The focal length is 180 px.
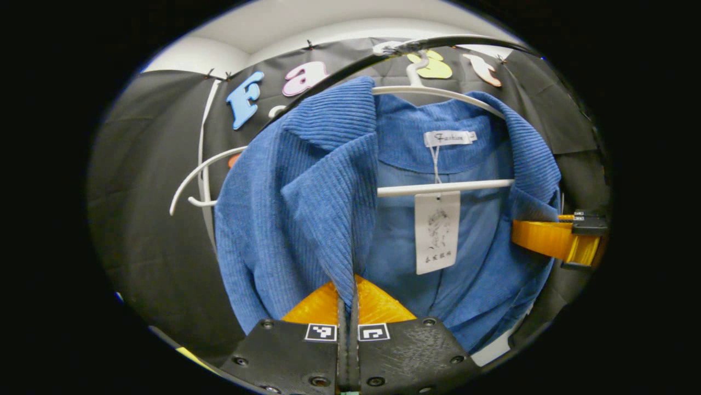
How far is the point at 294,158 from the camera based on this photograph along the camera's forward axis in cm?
10.7

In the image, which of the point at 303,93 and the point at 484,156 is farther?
the point at 303,93

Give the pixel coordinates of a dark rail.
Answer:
(328, 74)

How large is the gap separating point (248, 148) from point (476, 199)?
0.202 meters

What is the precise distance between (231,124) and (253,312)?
846 millimetres

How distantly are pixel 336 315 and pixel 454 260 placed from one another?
130 millimetres

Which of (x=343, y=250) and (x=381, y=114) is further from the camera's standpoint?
(x=381, y=114)

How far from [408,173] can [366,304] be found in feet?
0.383

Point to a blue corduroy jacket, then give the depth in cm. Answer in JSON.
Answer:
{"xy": [306, 208], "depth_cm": 9.9}

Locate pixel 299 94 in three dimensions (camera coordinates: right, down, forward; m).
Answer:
(-0.200, -0.478, 0.550)

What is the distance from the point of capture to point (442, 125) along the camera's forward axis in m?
0.134

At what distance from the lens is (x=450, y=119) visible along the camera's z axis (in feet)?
0.443

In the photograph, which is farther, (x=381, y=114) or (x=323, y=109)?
(x=381, y=114)

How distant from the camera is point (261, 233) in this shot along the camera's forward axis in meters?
0.105

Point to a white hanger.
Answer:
(444, 187)

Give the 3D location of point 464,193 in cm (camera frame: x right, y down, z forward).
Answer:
(10.2, -0.7, 13.3)

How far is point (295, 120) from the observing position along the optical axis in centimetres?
10.0

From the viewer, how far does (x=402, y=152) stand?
0.141m

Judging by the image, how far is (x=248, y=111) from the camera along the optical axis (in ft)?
1.890

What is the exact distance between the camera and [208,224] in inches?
23.45
